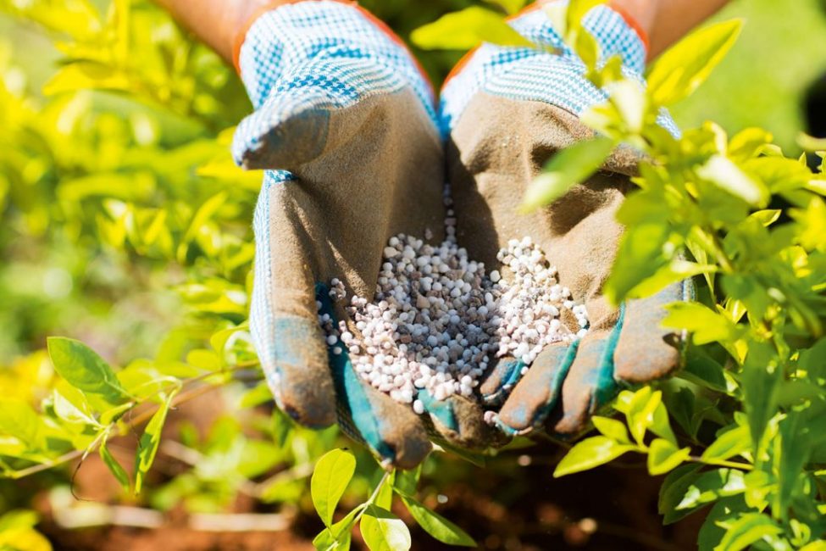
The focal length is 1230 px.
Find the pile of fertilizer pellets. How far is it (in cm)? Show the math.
Pixel: (450, 316)
Edge pixels: (328, 342), (569, 291)
Span in the image = √((569 − 328)² + (342 − 291)²) = 246 px
Actual span ≈ 11.8 cm
Distance from the camera = focal length × actual span ÷ span in the image = 1230 × 11.8 ÷ 246 = 59.0 cm
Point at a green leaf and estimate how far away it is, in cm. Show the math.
Pixel: (467, 31)
Edge pixels: (410, 34), (531, 42)
Span in the image = √((531 − 410)² + (42 − 34)²) = 121 px
Actual span ≈ 4.3 cm
Distance from the camera = focal length × actual span ÷ span in the image = 1230 × 4.3 ÷ 121 = 43.7 cm
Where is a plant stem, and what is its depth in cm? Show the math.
Pixel: (131, 422)
Edge pixels: (12, 478), (256, 361)
Span in the image = √((256 − 12)² + (478 − 361)²) = 271 px
Actual span ≈ 13.4 cm
Distance from the camera = focal length × actual span ÷ span in the image = 1230 × 13.4 ÷ 271 = 60.8 cm
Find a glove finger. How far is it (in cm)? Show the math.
Pixel: (288, 325)
Edge pixels: (268, 172), (311, 426)
Span in the image = √((311 − 268)² + (426 − 172)²) = 258 px
Actual span ≈ 10.8 cm
Distance from the camera = focal length × actual span ÷ span in the image = 1230 × 10.8 ÷ 258 = 51.5 cm
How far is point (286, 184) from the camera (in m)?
0.56
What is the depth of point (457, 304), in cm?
60.0
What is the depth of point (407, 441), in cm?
50.9
